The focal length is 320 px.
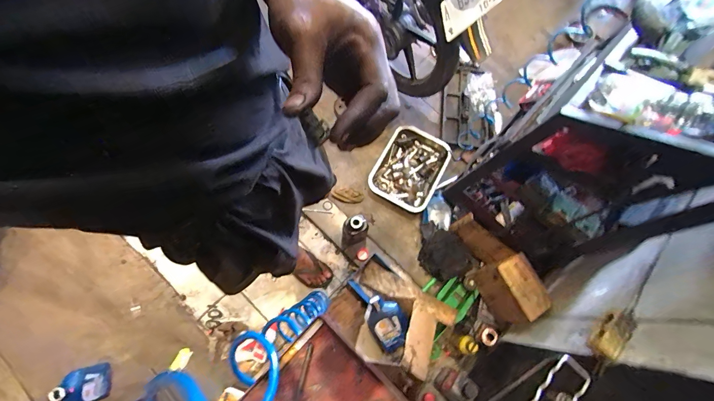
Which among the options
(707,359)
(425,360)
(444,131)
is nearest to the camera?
(707,359)

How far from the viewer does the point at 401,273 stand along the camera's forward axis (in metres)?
1.223

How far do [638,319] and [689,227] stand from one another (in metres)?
0.222

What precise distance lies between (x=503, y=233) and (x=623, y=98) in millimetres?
610

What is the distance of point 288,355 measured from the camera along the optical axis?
12.41 inches

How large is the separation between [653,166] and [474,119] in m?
0.882

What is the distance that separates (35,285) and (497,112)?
1891 mm

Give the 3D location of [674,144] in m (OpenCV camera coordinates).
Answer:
(0.544, -0.096, 0.556)

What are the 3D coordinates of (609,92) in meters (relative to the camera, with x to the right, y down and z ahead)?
(0.487, -0.208, 0.625)

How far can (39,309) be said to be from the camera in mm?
1152

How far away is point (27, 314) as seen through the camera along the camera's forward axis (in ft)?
3.717

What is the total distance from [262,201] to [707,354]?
764mm

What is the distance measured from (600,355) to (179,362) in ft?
4.099

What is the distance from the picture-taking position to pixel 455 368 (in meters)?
1.168

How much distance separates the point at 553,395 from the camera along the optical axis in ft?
2.044

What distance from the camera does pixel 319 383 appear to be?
12.41 inches

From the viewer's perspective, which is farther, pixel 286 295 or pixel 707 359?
pixel 286 295

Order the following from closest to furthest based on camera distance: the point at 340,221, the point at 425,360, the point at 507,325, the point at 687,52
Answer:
1. the point at 687,52
2. the point at 425,360
3. the point at 507,325
4. the point at 340,221

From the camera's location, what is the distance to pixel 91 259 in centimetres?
124.6

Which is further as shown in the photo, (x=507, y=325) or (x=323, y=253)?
(x=323, y=253)

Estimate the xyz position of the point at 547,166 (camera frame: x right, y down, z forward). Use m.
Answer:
(0.505, -0.089, 0.859)

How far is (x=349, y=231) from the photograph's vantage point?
1162 millimetres

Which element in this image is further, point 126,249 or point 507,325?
point 126,249
